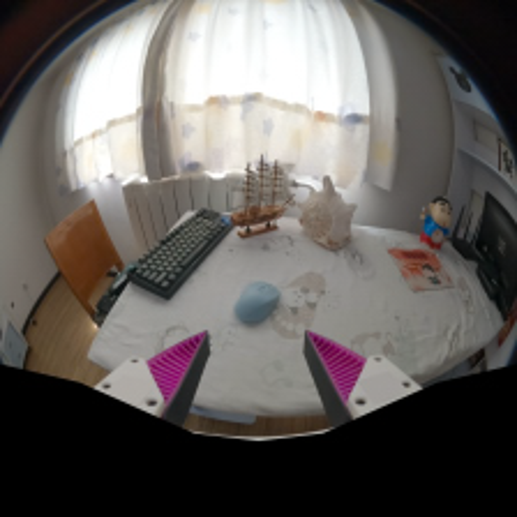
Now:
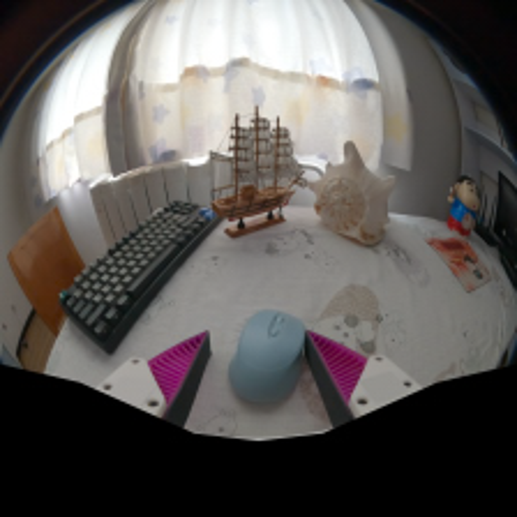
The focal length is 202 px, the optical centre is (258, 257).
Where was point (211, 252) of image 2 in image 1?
[228, 246]
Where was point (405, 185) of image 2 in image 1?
[388, 201]
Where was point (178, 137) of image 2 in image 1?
[202, 152]
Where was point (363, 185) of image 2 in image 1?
[332, 208]
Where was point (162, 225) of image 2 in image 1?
[196, 226]
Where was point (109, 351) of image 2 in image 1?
[167, 298]
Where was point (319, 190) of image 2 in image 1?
[303, 209]
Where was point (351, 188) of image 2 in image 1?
[323, 209]
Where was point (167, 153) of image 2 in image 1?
[192, 164]
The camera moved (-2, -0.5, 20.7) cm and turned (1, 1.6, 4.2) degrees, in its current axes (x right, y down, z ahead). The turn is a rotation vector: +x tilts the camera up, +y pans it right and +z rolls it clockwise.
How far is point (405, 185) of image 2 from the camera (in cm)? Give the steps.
Same point in image 1: (388, 201)
Lens distortion: too large to triangulate
Depth by eye ≈ 63.8 cm
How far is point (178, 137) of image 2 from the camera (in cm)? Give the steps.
Same point in image 1: (202, 152)
Lens distortion: too large to triangulate
Depth by eye ≈ 56.1 cm
